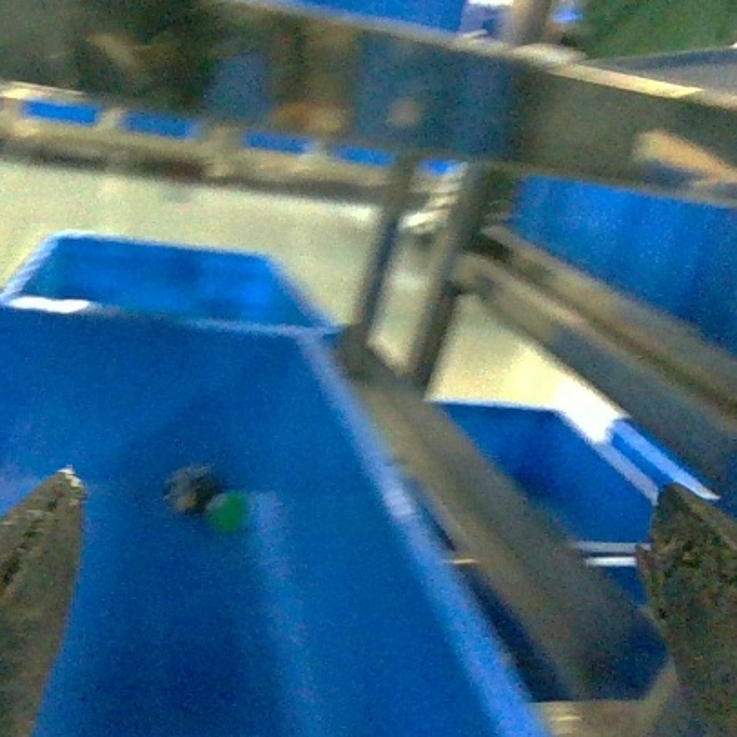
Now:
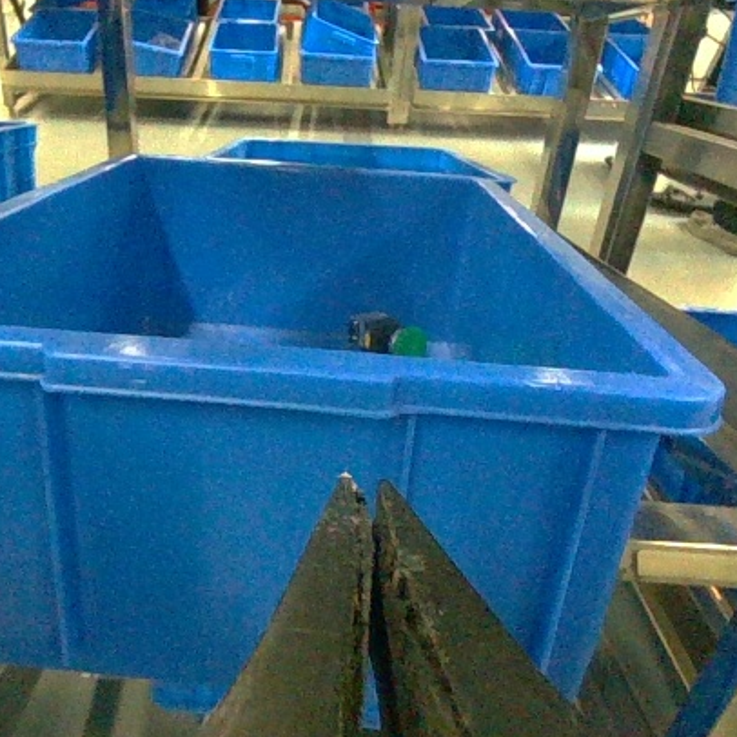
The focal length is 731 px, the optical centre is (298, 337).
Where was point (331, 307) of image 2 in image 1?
[147, 458]
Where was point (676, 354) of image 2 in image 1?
[509, 701]
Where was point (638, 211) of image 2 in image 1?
[445, 329]
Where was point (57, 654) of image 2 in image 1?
out of view
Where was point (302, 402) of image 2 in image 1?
out of view
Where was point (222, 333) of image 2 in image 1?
[24, 486]
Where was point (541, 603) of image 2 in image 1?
out of view
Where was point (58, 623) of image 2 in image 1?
out of view
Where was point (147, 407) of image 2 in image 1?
out of view
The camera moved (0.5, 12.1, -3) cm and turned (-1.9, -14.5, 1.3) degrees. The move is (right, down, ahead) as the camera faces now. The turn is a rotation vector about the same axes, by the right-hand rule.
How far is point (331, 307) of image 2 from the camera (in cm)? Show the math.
Same point in image 1: (147, 458)
Lens distortion: small
With the camera's turn undone = (147, 458) rotated by (1.9, 14.5, -1.3) degrees = (337, 432)
Shift in y = 432 - 307 = 125 px
Pixels from centre = 432 - 337 = 95 px
Depth = (focal length × move down - pixels from centre × move ahead) / shift = (731 × 12.1 - 95 × (-3)) / 125 = (8845.1 - (-285)) / 125 = 9130.1 / 125 = 73.0 cm
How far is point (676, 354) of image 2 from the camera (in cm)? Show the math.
Same point in image 1: (509, 701)
Lens distortion: small
With the camera's turn undone = (509, 701) rotated by (1.9, 14.5, -1.3) degrees = (734, 704)
Shift in y = 704 - 354 = 350 px
Pixels from centre = 704 - 337 = 367 px
Depth = (focal length × move down - pixels from centre × move ahead) / shift = (731 × 12.1 - 367 × (-3)) / 350 = (8845.1 - (-1101)) / 350 = 9946.1 / 350 = 28.4 cm
